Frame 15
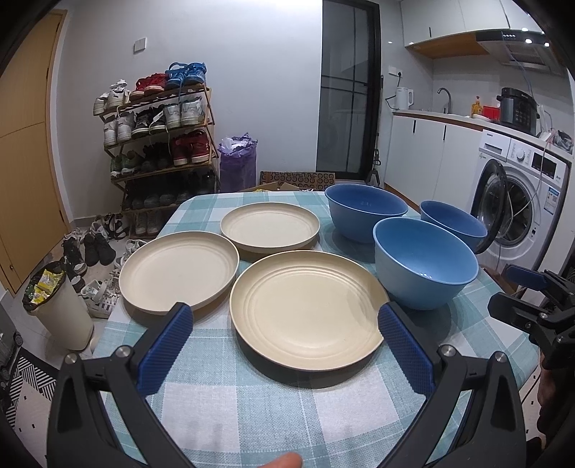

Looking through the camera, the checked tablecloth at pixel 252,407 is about 6.4 in away.
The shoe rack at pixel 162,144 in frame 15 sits 41.3 in from the camera.
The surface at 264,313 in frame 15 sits 10.2 in from the camera.
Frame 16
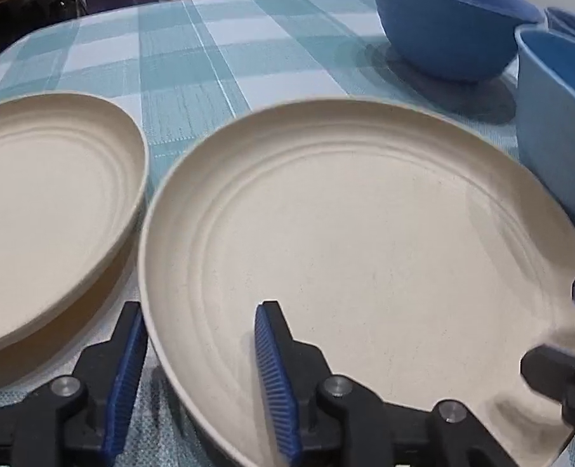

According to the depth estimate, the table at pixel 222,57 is 12.4 in from the camera.
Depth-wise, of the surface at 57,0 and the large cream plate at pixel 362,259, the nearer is the large cream plate at pixel 362,259.
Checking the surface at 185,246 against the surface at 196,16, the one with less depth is the surface at 185,246.
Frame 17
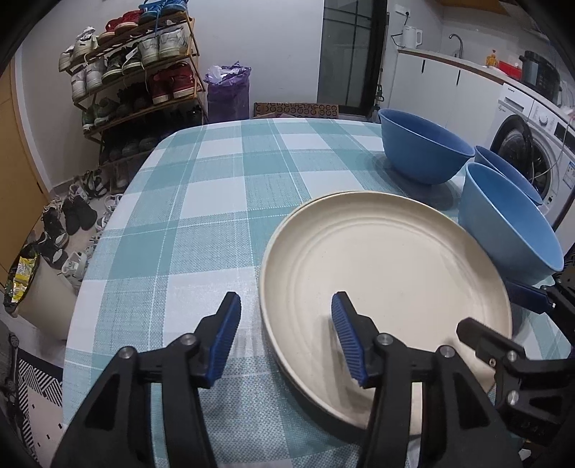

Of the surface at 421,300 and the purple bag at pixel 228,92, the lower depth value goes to the surface at 421,300.
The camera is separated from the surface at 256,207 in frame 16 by 6.8 in.
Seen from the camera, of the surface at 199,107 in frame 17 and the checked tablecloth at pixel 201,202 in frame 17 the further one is the surface at 199,107 in frame 17.
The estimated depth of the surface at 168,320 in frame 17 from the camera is 5.6 in.
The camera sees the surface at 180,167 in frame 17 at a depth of 11.9 in.
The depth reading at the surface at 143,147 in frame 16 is 7.1 in.
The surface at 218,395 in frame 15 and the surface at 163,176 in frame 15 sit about 53.5 in from each other.
